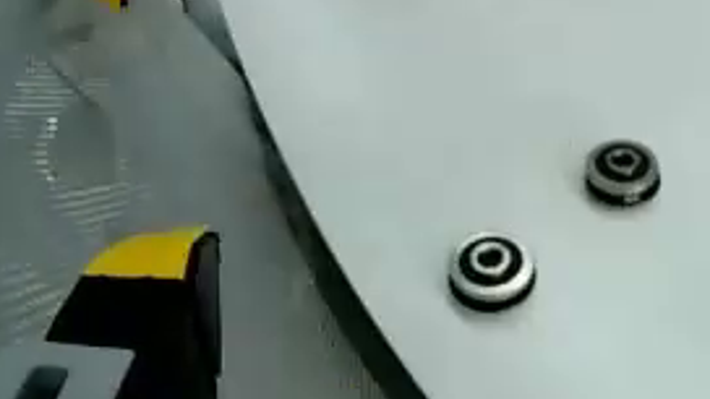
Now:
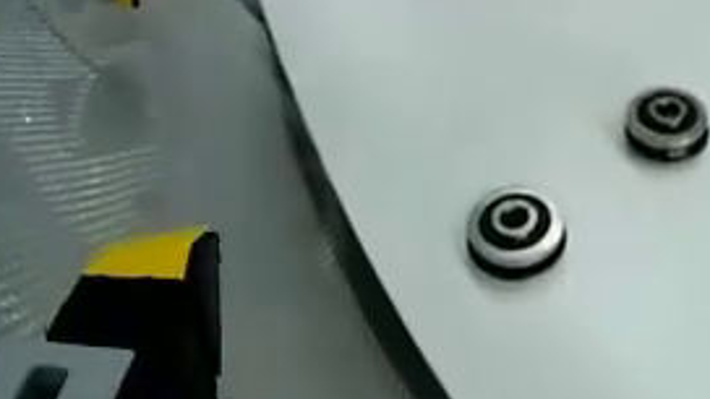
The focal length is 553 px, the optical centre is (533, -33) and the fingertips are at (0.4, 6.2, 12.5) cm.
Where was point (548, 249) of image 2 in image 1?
[521, 285]
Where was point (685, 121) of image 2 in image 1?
[638, 170]
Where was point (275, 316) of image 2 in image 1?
[267, 345]
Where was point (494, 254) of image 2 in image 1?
[473, 289]
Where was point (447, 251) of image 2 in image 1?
[430, 286]
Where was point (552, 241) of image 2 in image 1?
[523, 278]
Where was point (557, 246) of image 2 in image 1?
[528, 283]
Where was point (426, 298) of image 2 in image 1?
[414, 327]
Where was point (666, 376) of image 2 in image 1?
[632, 395]
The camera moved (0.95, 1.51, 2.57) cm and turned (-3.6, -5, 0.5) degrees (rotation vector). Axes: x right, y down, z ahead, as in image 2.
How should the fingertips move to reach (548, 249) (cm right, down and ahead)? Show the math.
Match in image 1: (521, 285)
Lens distortion: too large to triangulate
Estimated depth ≈ 20.4 cm
Right of the camera ≈ 0.6 cm
Down from the camera ≈ 11.4 cm
From the fingertips = (right, down, depth) - fingertips = (0.6, 11.4, 20.4) - (0.4, 6.2, 12.5) = (0.2, 5.2, 7.9) cm
Would the fingertips close on that exact spot? no
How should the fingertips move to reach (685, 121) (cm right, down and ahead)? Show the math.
Match in image 1: (638, 170)
Lens distortion: too large to triangulate
Estimated depth ≈ 26.0 cm
Right of the camera ≈ 7.6 cm
Down from the camera ≈ 7.6 cm
From the fingertips = (right, down, depth) - fingertips = (7.6, 7.6, 26.0) - (0.4, 6.2, 12.5) = (7.2, 1.4, 13.5) cm
Would the fingertips close on that exact spot? no
